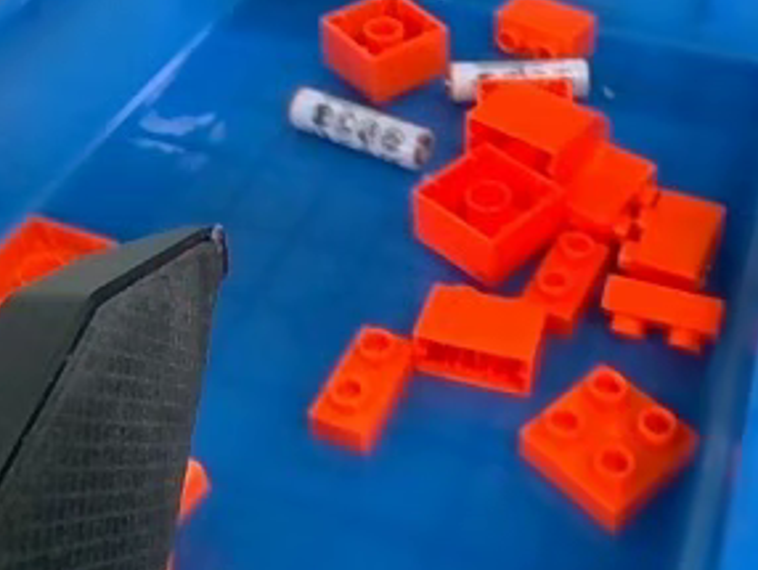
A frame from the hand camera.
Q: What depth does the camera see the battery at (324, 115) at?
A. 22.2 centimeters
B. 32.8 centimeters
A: B
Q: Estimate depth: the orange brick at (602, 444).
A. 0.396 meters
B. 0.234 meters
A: B
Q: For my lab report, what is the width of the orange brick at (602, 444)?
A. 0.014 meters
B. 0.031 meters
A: B
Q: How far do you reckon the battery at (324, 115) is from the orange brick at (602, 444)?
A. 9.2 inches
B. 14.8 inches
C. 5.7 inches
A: C
